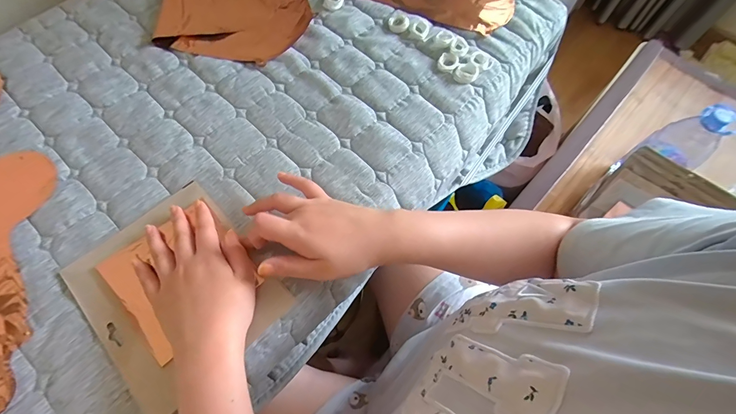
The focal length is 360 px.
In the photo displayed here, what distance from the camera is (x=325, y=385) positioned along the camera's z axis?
0.580 meters

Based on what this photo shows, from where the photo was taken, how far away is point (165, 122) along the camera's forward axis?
1.521ft

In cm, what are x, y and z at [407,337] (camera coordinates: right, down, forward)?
(6.2, 20.8, 58.7)

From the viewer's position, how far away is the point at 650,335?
0.215 metres

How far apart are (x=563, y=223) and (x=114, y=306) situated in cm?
49.0

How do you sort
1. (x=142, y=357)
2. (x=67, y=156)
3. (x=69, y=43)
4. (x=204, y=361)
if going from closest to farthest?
1. (x=204, y=361)
2. (x=142, y=357)
3. (x=67, y=156)
4. (x=69, y=43)

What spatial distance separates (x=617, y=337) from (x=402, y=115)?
34.2cm

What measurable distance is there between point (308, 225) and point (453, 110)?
10.50 inches

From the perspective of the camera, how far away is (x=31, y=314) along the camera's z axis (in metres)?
0.363

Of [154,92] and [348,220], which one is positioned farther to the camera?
[154,92]

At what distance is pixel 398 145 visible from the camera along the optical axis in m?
0.461

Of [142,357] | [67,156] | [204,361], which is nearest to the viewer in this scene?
[204,361]

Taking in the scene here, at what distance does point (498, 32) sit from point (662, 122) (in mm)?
782

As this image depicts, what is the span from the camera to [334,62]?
20.13 inches

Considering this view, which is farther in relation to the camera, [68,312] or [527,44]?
[527,44]

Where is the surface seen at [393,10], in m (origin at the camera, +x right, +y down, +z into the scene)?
(0.038, -0.301, 0.550)

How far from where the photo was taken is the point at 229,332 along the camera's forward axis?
1.064 feet

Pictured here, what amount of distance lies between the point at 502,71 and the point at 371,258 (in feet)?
1.161

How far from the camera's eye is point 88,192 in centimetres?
42.2

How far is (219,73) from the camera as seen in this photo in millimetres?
496

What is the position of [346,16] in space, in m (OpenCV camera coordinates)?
(-0.033, -0.290, 0.545)

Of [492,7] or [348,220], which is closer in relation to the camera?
[348,220]

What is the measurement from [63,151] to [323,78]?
0.338 m
